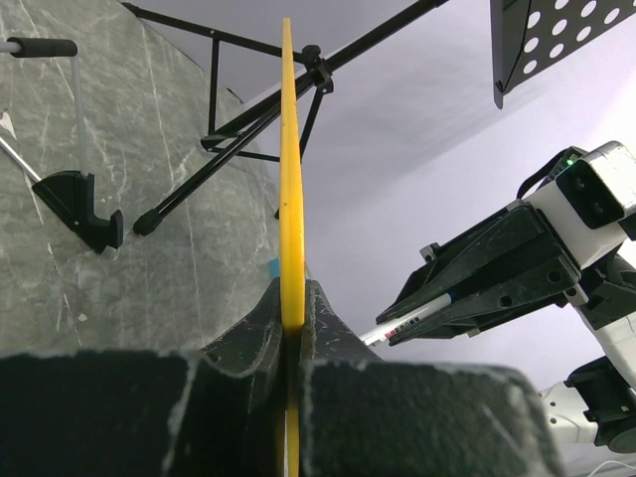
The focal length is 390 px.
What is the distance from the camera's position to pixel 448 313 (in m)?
0.254

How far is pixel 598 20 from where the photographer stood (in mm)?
572

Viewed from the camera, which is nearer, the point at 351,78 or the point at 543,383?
the point at 543,383

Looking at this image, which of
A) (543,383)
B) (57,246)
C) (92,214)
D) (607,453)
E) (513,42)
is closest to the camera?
(57,246)

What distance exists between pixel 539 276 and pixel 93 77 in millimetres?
473

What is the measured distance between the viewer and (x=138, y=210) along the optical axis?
399mm

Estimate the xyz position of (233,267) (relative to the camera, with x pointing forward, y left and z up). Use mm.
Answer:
(535, 115, -37)

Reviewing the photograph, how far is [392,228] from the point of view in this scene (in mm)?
843

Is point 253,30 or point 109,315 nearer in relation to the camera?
point 109,315

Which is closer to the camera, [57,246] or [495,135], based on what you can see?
[57,246]

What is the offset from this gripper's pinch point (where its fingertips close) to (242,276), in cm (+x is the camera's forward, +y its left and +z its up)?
(40.4, 9.9, -3.3)

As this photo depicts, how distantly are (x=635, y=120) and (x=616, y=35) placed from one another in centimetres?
17.3

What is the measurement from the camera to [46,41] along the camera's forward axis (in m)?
0.223

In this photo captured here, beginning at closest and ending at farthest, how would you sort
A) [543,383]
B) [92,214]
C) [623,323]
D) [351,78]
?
[92,214] → [623,323] → [543,383] → [351,78]

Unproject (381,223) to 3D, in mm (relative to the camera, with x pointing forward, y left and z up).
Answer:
(850, -141, 39)

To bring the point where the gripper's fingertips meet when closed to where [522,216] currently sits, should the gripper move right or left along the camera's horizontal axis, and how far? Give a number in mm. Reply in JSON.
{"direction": "right", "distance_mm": 142}

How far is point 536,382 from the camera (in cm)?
76.4

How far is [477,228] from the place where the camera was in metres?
0.291

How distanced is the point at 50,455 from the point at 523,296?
0.270m

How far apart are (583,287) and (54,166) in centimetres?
46.2

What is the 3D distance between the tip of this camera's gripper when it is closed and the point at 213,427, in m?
0.107

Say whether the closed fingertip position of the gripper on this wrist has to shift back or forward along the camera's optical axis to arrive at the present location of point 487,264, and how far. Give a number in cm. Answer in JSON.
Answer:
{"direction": "forward", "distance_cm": 11.6}

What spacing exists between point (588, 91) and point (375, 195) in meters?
0.462

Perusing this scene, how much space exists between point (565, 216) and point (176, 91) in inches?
22.38

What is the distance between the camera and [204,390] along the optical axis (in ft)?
0.127

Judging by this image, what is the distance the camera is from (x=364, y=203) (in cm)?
86.0

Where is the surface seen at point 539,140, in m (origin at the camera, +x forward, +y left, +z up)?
(0.776, -0.448, 0.202)
